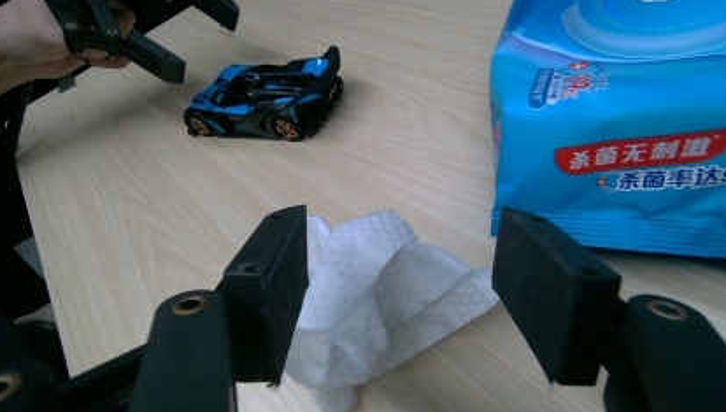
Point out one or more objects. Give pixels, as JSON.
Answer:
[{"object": "crumpled wipe", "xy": [388, 291]}]

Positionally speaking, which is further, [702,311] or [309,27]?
[309,27]

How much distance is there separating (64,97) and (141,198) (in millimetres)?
324

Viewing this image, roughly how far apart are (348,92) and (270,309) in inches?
9.73

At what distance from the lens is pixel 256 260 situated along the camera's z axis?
0.244ft

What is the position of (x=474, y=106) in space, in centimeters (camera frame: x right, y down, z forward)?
(7.0, -6.3, 24.1)

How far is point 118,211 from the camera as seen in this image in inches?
11.15

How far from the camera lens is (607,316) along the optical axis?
2.66 inches

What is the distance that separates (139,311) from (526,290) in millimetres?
210

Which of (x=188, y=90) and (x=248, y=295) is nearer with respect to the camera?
(x=248, y=295)

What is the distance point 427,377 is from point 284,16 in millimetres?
420

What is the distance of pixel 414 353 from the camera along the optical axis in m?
0.15

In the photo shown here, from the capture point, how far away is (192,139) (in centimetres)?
31.9

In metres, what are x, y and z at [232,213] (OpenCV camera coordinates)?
(-0.083, 0.005, 0.243)

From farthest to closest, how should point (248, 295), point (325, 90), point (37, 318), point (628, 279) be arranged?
point (37, 318) > point (325, 90) > point (628, 279) > point (248, 295)

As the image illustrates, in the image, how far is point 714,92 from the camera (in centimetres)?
11.5

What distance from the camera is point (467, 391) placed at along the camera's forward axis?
14.0cm

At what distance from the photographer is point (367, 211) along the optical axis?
21.1 centimetres
